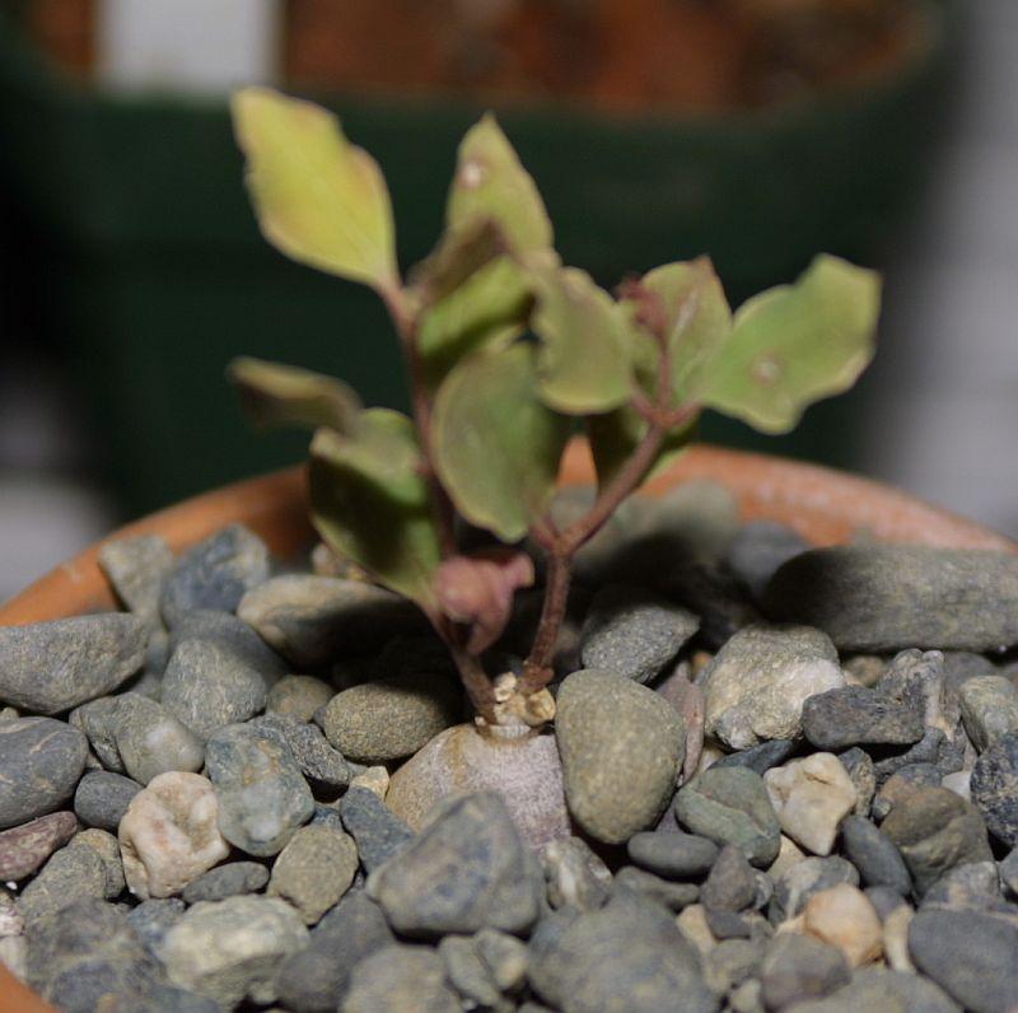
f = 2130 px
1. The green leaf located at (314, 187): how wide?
0.4 inches
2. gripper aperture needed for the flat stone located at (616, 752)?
0.4 inches
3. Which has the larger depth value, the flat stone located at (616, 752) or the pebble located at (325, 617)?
the pebble
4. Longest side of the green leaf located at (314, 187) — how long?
0.8 inches
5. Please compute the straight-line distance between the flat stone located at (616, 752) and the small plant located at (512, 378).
1.4 inches
